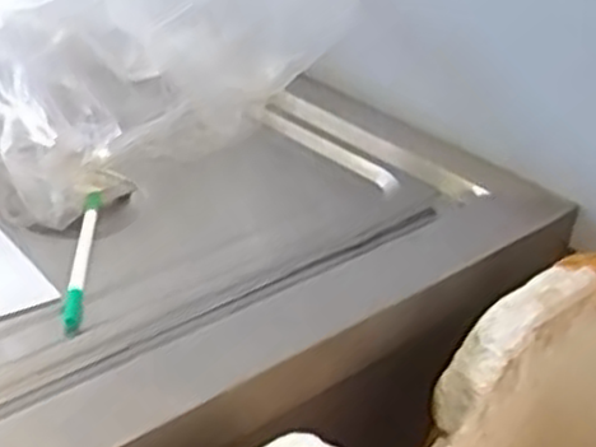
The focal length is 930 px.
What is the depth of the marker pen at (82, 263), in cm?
65.8
